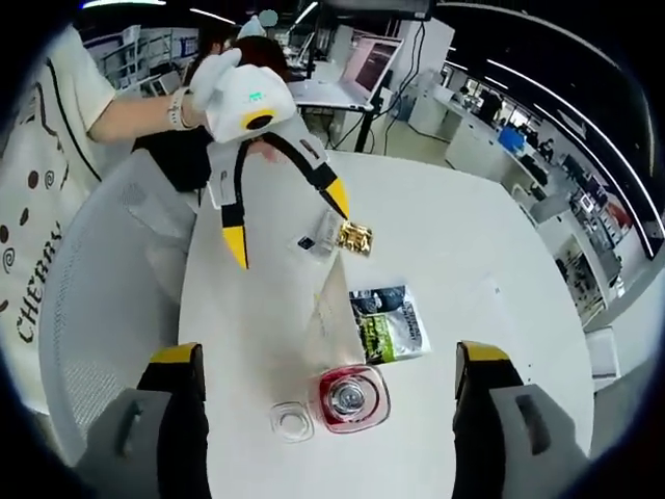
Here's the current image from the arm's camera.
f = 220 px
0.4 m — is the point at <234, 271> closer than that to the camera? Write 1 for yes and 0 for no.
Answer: 1
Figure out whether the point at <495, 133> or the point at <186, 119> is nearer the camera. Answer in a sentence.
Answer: From the camera's viewpoint, the closer of the point at <186, 119> and the point at <495, 133> is the point at <186, 119>.
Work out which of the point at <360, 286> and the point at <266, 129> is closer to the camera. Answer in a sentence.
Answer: Comparing the point at <360, 286> with the point at <266, 129>, the nearer to the camera is the point at <266, 129>.
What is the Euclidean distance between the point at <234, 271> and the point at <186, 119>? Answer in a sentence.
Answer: Measured point to point, the point at <234, 271> and the point at <186, 119> are 0.224 m apart.
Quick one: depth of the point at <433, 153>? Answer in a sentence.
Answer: The scene depth at the point at <433, 153> is 2.595 m.
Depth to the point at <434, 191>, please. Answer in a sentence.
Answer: The point at <434, 191> sits 0.557 m from the camera.
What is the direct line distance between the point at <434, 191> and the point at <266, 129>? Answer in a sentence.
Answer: The real-world distance between the point at <434, 191> and the point at <266, 129> is approximately 0.521 m.
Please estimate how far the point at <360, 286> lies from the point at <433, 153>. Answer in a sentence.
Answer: As the crow flies, the point at <360, 286> to the point at <433, 153> is 3.009 m.
